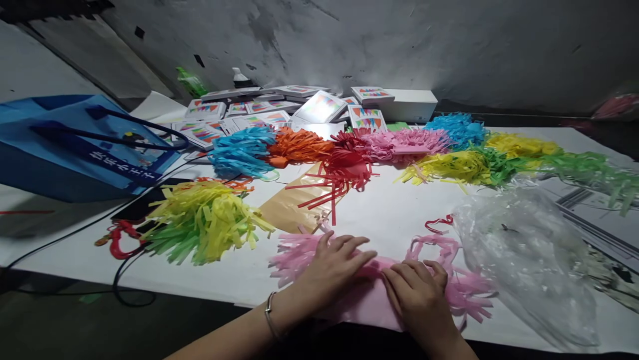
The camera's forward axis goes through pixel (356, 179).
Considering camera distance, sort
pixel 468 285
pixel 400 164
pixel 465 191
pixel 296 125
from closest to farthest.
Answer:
pixel 468 285, pixel 465 191, pixel 400 164, pixel 296 125

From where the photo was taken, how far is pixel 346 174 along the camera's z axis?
0.485m

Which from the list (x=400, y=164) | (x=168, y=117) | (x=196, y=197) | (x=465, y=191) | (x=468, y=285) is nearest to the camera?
(x=468, y=285)

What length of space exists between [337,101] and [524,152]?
2.507ft

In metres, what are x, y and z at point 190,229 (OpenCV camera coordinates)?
(-0.353, 0.141, 0.336)

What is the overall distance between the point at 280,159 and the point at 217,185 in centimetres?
20.3

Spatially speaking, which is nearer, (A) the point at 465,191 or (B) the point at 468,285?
(B) the point at 468,285

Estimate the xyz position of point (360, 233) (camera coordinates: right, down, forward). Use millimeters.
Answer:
(11, 163, 357)

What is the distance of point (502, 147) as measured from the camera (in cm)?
60.1

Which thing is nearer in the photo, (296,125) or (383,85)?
(296,125)

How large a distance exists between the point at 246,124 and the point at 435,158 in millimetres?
717

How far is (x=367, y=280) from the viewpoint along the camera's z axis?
0.887 feet

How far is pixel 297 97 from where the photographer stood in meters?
0.704

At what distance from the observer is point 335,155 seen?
50.3 centimetres

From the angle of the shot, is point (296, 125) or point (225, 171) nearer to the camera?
point (225, 171)

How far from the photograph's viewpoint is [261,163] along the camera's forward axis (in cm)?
50.2

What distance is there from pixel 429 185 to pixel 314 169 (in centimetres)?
36.5

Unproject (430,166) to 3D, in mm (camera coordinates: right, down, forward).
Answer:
(239, -51, 505)

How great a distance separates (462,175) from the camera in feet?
1.632

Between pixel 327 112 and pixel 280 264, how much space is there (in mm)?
712

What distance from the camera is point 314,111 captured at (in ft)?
2.220

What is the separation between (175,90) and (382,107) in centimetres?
132.9

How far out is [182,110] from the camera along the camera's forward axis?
0.774 metres
